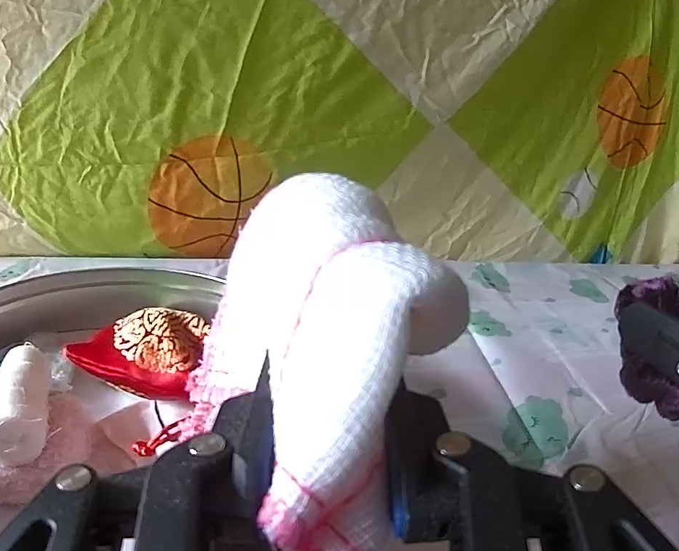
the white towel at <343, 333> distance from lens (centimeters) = 9.1
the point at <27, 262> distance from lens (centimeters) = 46.6
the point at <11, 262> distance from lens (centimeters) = 46.2
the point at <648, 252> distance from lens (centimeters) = 55.4
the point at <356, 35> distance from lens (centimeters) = 40.2
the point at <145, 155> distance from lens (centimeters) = 42.7
